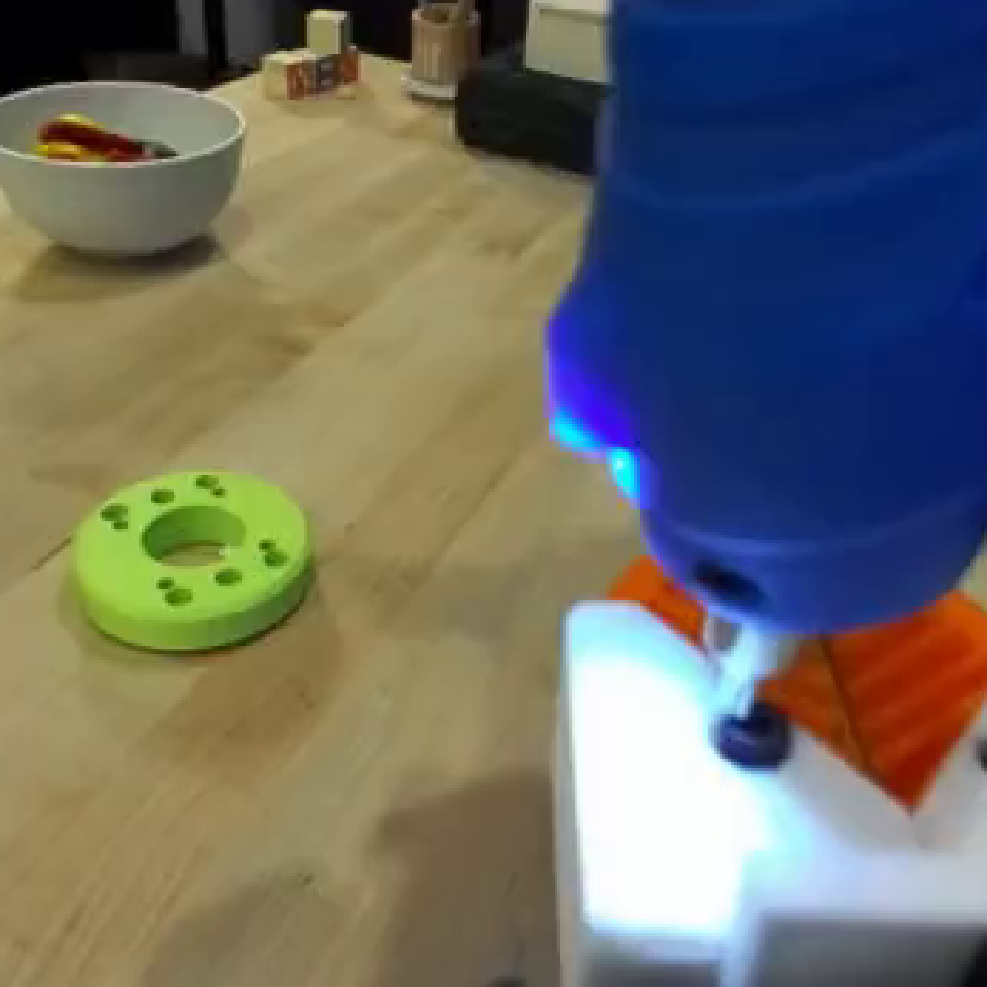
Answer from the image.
Prompt: From the camera, how far is the white bowl?
Response: Approximately 57.0 centimetres.

Prompt: 13 centimetres of clearance, enough for the lime green holder?
Response: Yes

Prompt: please estimate depth for the lime green holder
Response: I'd estimate 36.6 centimetres.

